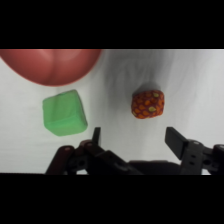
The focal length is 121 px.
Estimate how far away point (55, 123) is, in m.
0.250
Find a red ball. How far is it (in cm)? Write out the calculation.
Position in the image: (148, 104)
Opposite edges: (131, 104), (163, 104)
Size in pixels = 163 - 131 = 32 px
Real size ≈ 6.3 cm
Depth = focal length · real size / size in pixels = 121 · 6.3 / 32 = 23.8 cm
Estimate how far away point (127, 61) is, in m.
0.249
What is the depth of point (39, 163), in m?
0.351
